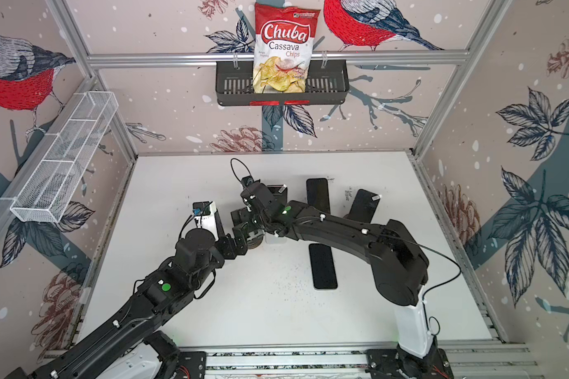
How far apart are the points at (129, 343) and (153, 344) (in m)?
0.183
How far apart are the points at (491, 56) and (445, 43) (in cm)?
13.7
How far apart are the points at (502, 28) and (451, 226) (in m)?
0.634
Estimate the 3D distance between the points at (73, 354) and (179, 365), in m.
0.371
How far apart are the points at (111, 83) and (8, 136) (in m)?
0.413
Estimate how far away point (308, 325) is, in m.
0.830
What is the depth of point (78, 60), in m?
0.927
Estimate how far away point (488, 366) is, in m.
0.764
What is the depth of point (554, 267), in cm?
69.0
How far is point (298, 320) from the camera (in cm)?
83.6
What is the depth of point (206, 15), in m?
0.883
